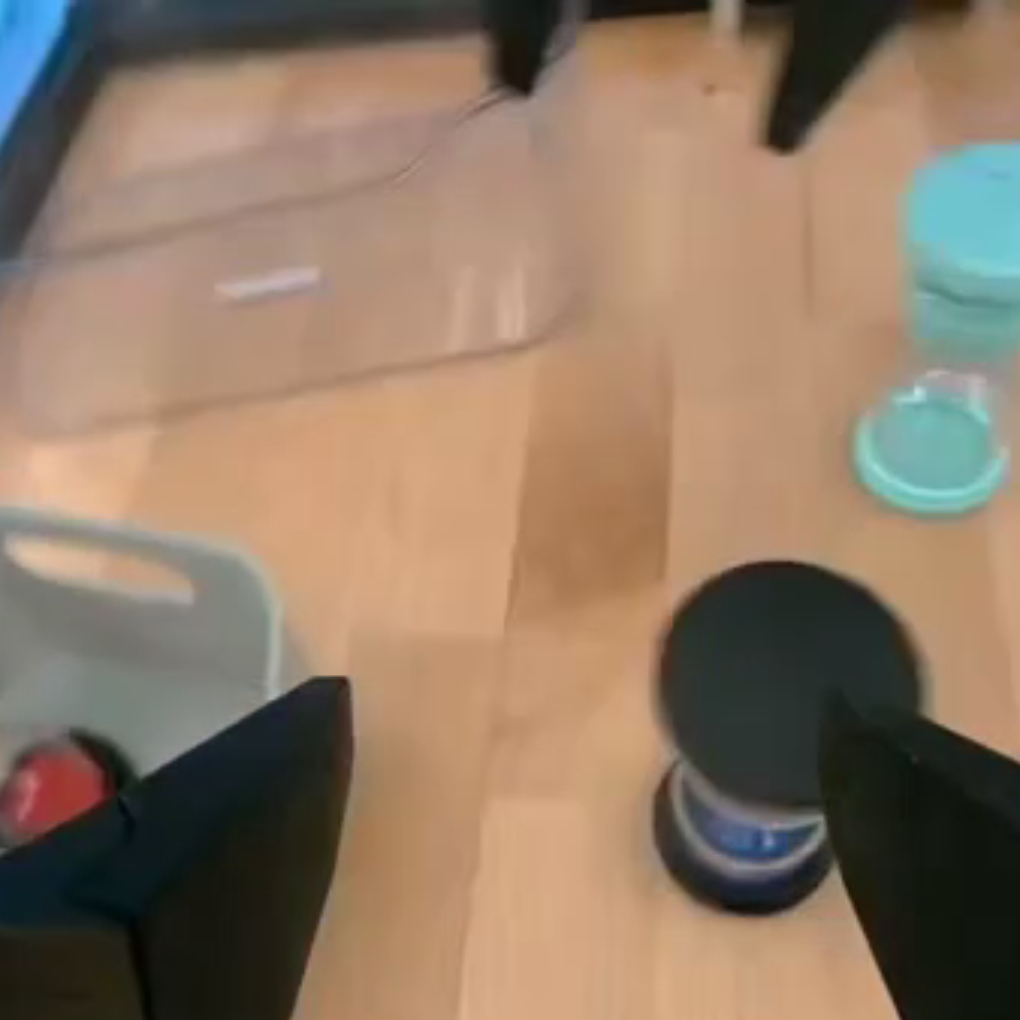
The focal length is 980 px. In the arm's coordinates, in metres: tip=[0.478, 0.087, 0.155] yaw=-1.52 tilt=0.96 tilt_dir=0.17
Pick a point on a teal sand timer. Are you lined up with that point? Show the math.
Teal sand timer: pixel (1012, 206)
Spot straight below the gripper: (643, 989)
Offset right in the picture ≈ 0.101 m
Offset up in the picture ≈ 0.142 m
Picture right, in the arm's axes = (cos(yaw), sin(yaw)) = (cos(-1.52), sin(-1.52)) = (0.051, -0.999)
Picture up, in the arm's axes = (-sin(yaw), cos(yaw)) = (0.999, 0.051)
Move = offset right × picture right + offset up × picture up = 0.101 × (0.051, -0.999) + 0.142 × (0.999, 0.051) = (0.147, -0.094) m
Goal = tip + move = (0.478, 0.087) + (0.147, -0.094) = (0.625, -0.007) m
Length of the move = √(0.147² + (-0.094)²) = 0.174 m
Lined up (within 0.02 m)? 0.174 ≥ 0.02, so no
